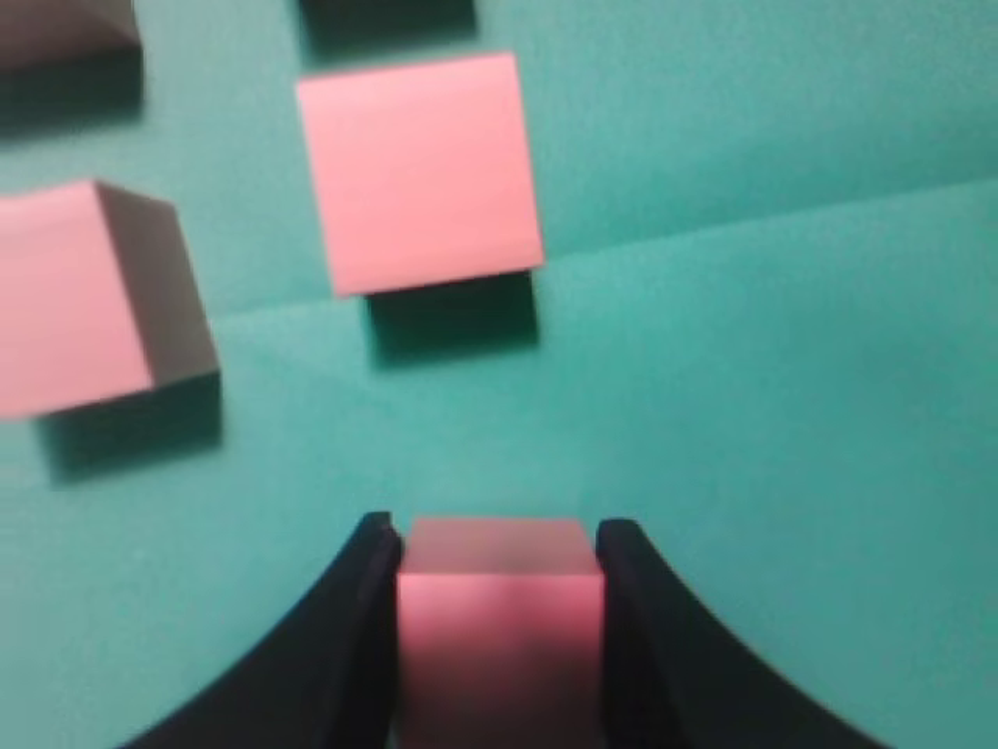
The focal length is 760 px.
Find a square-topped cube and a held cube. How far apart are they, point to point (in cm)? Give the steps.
Square-topped cube: pixel (418, 170), depth ≈ 10.5 cm
Held cube: pixel (496, 617), depth ≈ 10.7 cm
Gap across the image ≈ 6.3 cm
Depth gap = 10.7 − 10.5 = 0.2 cm
Straight-line distance = √(gap across the image² + depth gap²) = √(6.3² + 0.2²) = 6.3 cm
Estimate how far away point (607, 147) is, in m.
0.14
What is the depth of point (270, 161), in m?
0.13
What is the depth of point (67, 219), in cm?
10.4
